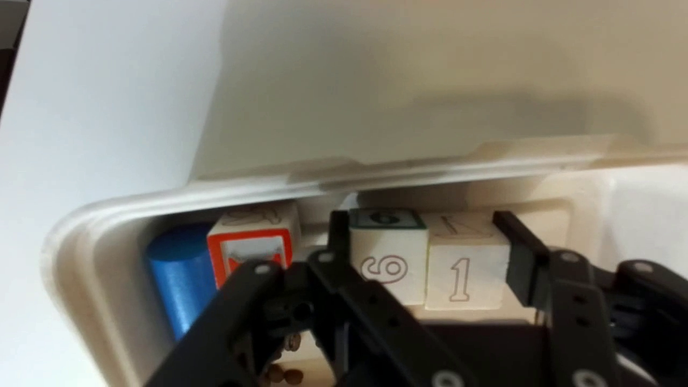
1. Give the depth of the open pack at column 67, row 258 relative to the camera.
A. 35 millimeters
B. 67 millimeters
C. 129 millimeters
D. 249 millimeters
C
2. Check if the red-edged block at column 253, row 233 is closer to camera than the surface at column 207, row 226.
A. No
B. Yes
B
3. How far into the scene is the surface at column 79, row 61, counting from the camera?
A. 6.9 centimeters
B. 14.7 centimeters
B
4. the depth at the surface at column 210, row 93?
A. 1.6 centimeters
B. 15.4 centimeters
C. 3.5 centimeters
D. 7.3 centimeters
B
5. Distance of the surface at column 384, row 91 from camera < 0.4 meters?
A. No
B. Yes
B
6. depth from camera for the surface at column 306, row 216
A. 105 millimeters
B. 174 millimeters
B
